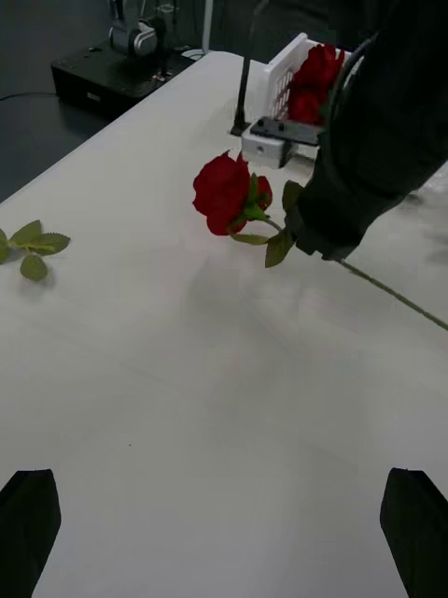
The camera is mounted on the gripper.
As far as I can tell, the red flower at pixel 225,192 is 15.1in from the camera.
The estimated depth of the spot at pixel 39,30 from the camera is 106.7in.
Seen from the camera, the spot at pixel 160,147 lies at a depth of 24.6in.
Taking depth into account, the red flower at pixel 225,192 and the spot at pixel 143,358 are 7.6in apart.
